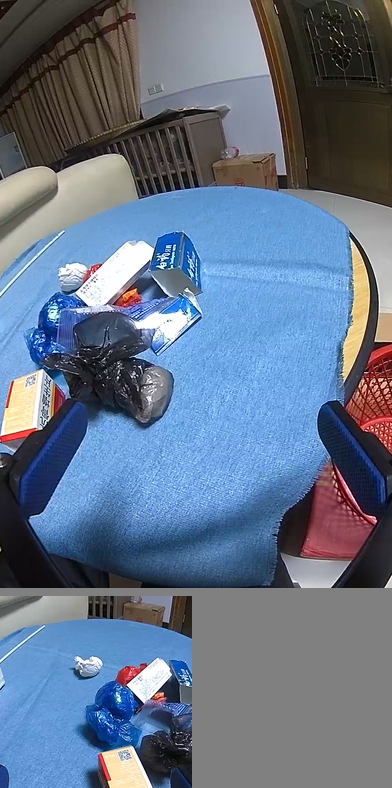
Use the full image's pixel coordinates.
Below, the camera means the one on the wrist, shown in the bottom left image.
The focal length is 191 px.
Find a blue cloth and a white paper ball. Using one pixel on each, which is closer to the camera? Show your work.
Blue cloth: pixel (42, 747), depth ≈ 29.3 cm
White paper ball: pixel (88, 666), depth ≈ 40.5 cm
Comparison: 29.3 < 40.5
Closer: blue cloth
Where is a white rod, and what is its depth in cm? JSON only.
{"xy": [22, 643], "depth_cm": 60.2}
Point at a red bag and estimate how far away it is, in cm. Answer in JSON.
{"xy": [128, 673], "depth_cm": 35.2}
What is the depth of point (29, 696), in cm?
38.9
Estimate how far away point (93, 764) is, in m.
0.27
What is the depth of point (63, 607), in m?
0.83
